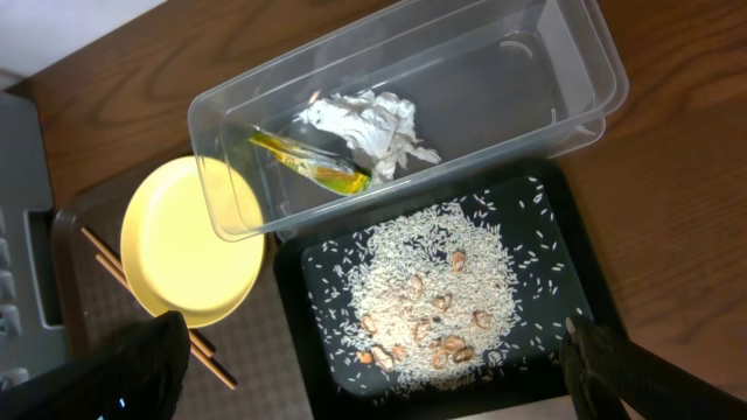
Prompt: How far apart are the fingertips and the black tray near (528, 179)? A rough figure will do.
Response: 294 millimeters.

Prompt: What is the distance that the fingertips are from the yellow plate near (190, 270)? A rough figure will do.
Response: 392 millimeters.

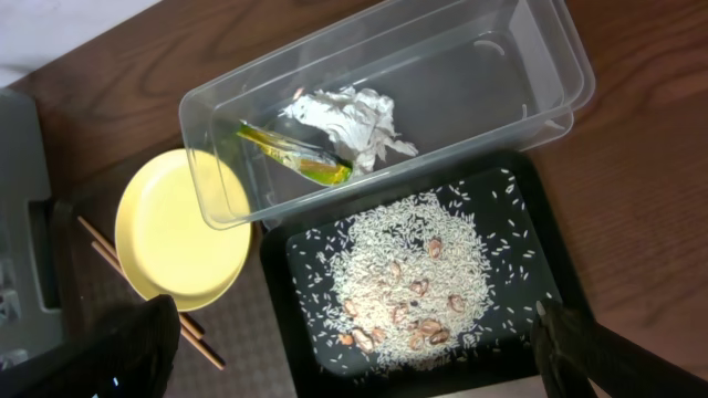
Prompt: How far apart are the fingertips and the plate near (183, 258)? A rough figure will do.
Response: 390 millimeters.

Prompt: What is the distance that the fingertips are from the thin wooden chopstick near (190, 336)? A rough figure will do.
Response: 392 millimeters.

